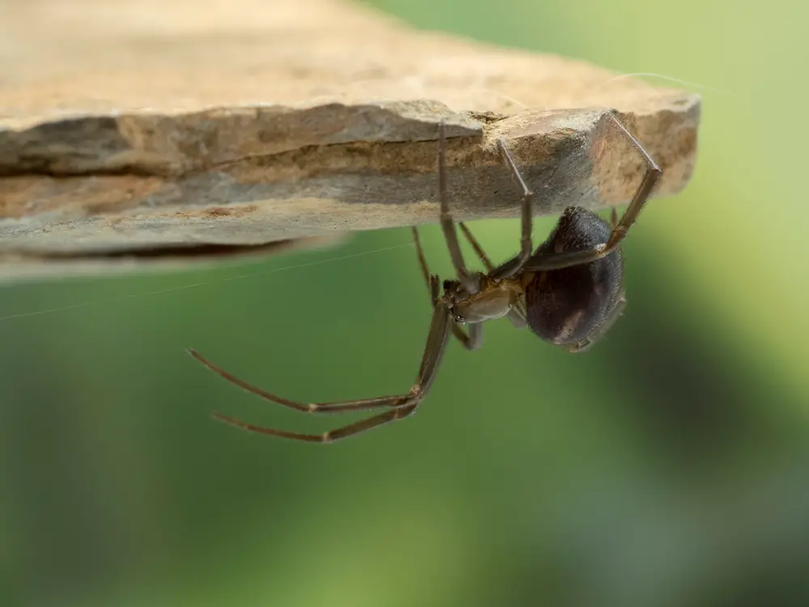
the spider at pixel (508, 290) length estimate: 26 mm
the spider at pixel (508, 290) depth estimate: 66 mm
